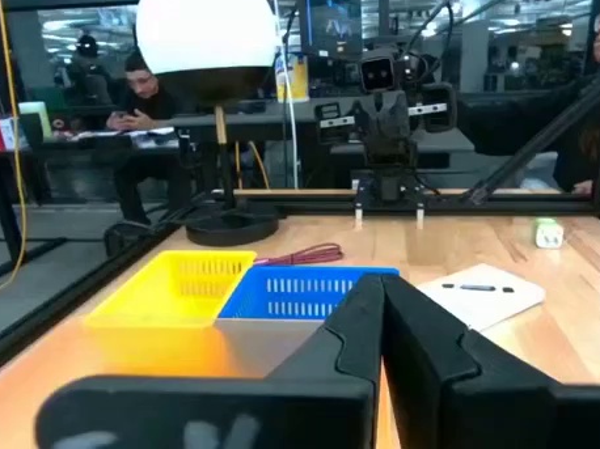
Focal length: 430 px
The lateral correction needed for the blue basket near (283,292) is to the left.
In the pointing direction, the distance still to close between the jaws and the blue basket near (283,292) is 11.5 in.
